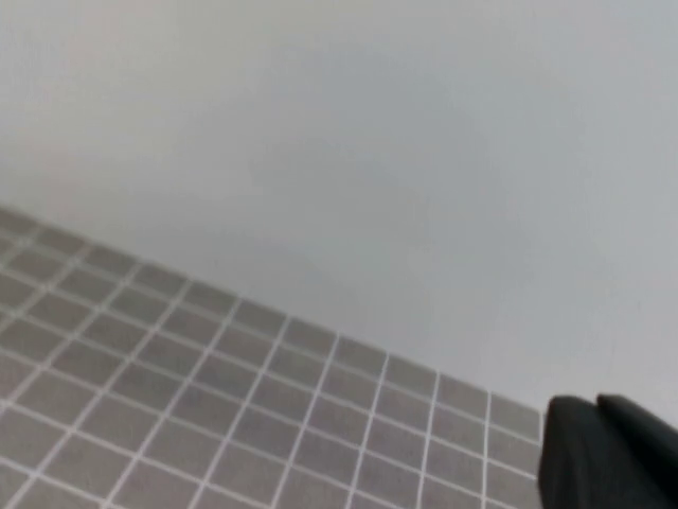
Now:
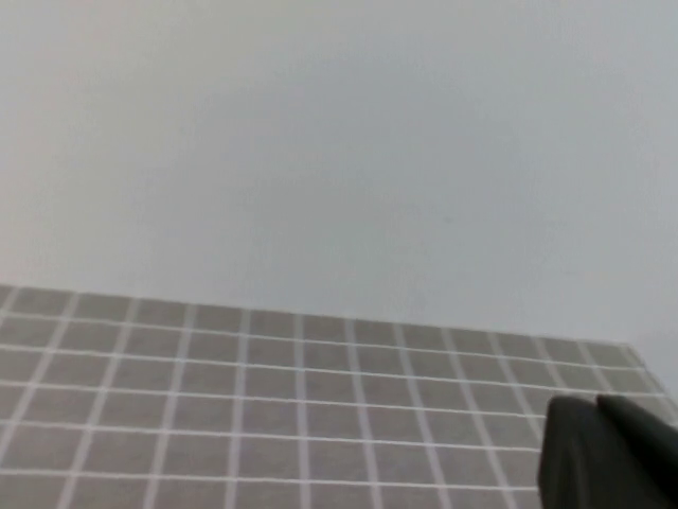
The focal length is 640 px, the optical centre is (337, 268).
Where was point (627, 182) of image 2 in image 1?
out of view
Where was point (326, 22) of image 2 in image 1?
[669, 146]
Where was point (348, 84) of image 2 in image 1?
[675, 209]
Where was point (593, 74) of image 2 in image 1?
out of view
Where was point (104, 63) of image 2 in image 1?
[427, 155]
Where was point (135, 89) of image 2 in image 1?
[448, 182]
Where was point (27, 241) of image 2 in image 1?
[314, 295]
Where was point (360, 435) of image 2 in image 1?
out of view
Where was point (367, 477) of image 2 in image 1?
out of view
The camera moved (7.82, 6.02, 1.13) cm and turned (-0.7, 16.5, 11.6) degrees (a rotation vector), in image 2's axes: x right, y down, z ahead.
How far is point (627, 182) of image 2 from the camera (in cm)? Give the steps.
Match in image 1: out of view, so can't triangulate
Depth ≈ 56.6 cm
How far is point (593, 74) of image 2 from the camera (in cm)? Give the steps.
Match in image 1: out of view, so can't triangulate
Depth ≈ 51.4 cm
